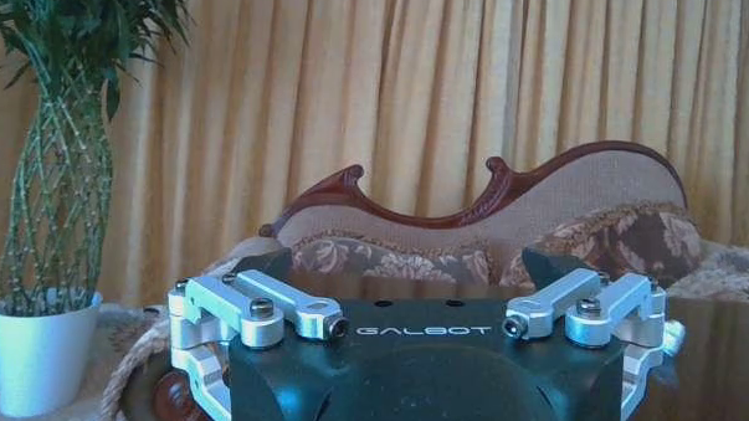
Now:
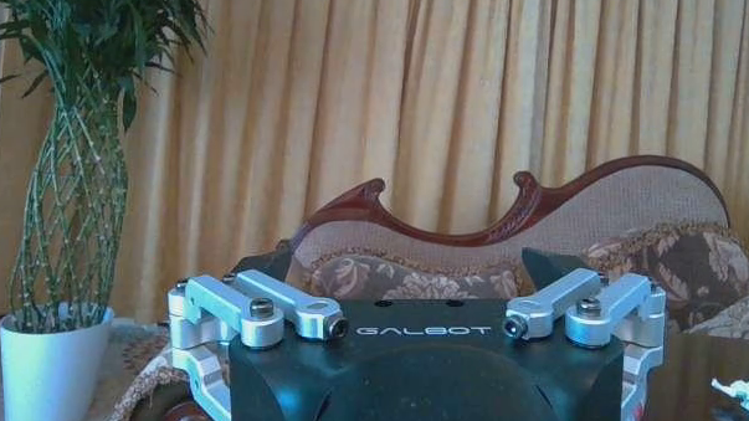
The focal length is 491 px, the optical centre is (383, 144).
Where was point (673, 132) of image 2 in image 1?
[639, 119]
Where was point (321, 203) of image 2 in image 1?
[301, 189]
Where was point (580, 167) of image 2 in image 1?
[550, 152]
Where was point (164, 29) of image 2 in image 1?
[146, 20]
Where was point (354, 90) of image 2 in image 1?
[334, 79]
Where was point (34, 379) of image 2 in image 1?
[25, 360]
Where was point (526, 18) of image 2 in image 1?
[499, 9]
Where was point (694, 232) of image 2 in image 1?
[652, 212]
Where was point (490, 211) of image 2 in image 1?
[465, 195]
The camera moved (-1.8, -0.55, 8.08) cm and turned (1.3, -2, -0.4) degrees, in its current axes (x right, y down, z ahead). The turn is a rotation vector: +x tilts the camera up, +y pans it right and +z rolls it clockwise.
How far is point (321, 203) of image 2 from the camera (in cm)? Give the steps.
Same point in image 1: (301, 189)
Lens distortion: small
Without the rotation = (301, 189) rotated by (-1.3, 2, 0.4) degrees = (318, 199)
Disparity in y = 199 − 203 = -4 px, too small to triangulate
Estimated depth ≈ 236.7 cm
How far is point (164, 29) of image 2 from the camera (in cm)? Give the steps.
Same point in image 1: (146, 20)
Lens distortion: small
Without the rotation = (146, 20) rotated by (-1.3, 2, 0.4) degrees = (169, 32)
Disparity in x = 169 − 164 = 5 px, too small to triangulate
Estimated depth ≈ 201.0 cm
